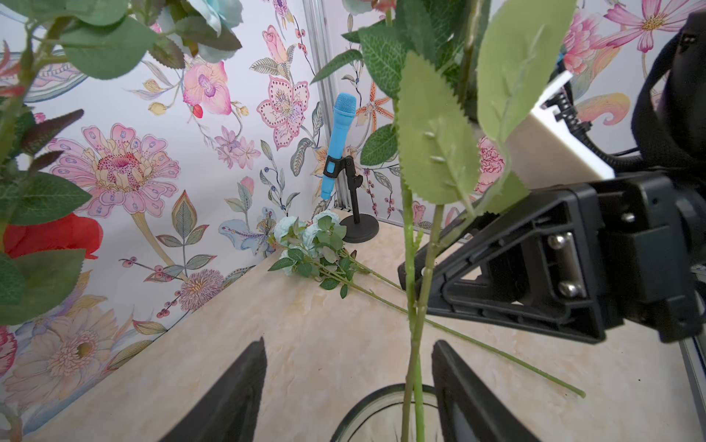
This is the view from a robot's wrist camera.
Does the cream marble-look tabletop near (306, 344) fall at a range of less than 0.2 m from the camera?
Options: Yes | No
No
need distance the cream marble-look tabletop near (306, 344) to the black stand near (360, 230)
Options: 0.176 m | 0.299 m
0.299 m
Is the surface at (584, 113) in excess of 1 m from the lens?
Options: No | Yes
No
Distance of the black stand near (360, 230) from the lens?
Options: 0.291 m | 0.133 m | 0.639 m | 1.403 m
0.639 m
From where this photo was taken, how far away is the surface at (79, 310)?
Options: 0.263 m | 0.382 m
0.382 m
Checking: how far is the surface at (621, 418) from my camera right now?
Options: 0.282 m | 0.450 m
0.282 m
